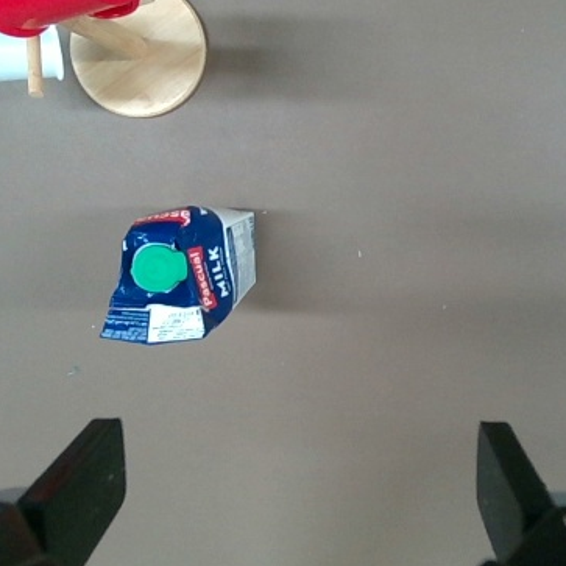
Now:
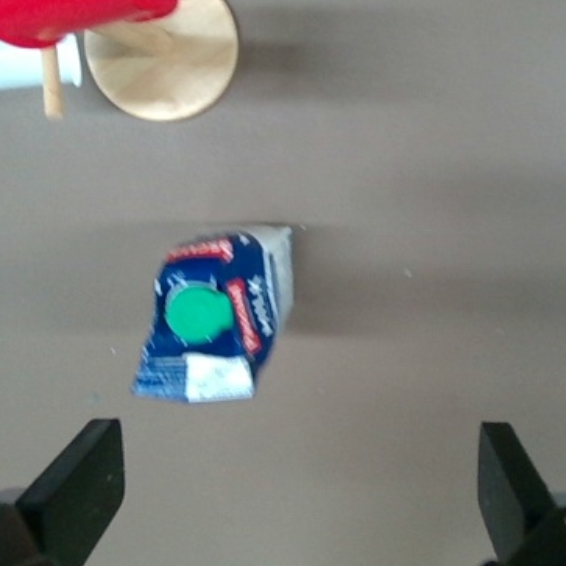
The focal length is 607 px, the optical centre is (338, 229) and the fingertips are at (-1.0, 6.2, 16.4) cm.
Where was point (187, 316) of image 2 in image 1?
[148, 269]
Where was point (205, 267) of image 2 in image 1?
[166, 230]
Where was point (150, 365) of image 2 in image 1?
[117, 313]
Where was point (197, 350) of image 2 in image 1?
[159, 302]
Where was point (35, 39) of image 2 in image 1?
[19, 28]
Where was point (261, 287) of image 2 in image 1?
[219, 256]
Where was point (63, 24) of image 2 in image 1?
[42, 15]
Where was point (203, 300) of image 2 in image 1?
[162, 256]
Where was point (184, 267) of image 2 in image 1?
[148, 230]
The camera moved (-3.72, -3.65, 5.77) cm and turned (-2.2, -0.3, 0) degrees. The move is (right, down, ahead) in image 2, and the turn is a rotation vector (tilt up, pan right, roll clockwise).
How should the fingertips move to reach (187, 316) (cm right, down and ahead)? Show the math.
Same point in image 1: (148, 269)
Lens distortion: small
Without the rotation = (148, 269) rotated by (2.2, 0.3, 0) degrees = (152, 246)
Parallax in y = 246 - 316 = -70 px
Pixels from centre = 246 - 229 = 17 px
Depth = (focal length * move down - pixels from centre * move ahead) / parallax = (607 * (-3.65) - 17 * 5.77) / (-70) = (-2215.55 - 98.09) / (-70) = -2313.64 / (-70) = 33.1 cm
Right of the camera = (x - centre x) * depth / focal length = (187 - 338) * 33.1 / 607 = -8.2 cm
Down from the camera = (y - centre y) * depth / focal length = (316 - 229) * 33.1 / 607 = 4.7 cm
Offset = (right, down, depth) - fingertips = (-8.2, 4.7, 33.1) - (-1.0, 6.2, 16.4) = (-7.2, -1.5, 16.7) cm
Between the fingers? no
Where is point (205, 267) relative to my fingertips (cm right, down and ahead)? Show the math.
Same point in image 1: (166, 230)
Lens distortion: small
Without the rotation = (166, 230) rotated by (2.2, 0.3, 0) degrees = (169, 207)
Parallax in y = 207 - 267 = -60 px
Pixels from centre = 207 - 229 = -22 px
Depth = (focal length * move down - pixels from centre * move ahead) / parallax = (607 * (-3.65) - (-22) * 5.77) / (-60) = (-2215.55 - (-126.94)) / (-60) = -2088.61 / (-60) = 34.8 cm
Right of the camera = (x - centre x) * depth / focal length = (205 - 338) * 34.8 / 607 = -7.6 cm
Down from the camera = (y - centre y) * depth / focal length = (267 - 229) * 34.8 / 607 = 2.2 cm
Offset = (right, down, depth) - fingertips = (-7.6, 2.2, 34.8) - (-1.0, 6.2, 16.4) = (-6.6, -4.0, 18.4) cm
Between the fingers? no
